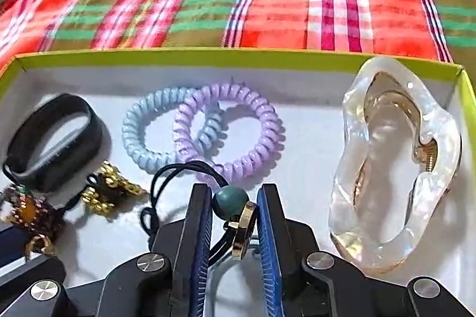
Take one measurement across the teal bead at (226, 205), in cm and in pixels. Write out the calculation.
True size ≈ 1.3 cm
Opposite edges: (220, 218), (237, 186)
Size in pixels = √((237 − 220)² + (218 − 186)²) = 36 px
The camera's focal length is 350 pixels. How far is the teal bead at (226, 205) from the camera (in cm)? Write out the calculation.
Distance = focal length × true size ÷ size in pixels = 350 × 1.3 ÷ 36 = 12.6 cm
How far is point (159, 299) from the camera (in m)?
0.068
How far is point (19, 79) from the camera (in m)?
0.212
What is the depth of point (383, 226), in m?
0.134
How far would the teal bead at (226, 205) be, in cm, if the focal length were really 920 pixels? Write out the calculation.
Distance = focal length × true size ÷ size in pixels = 920 × 1.3 ÷ 36 = 33.2 cm
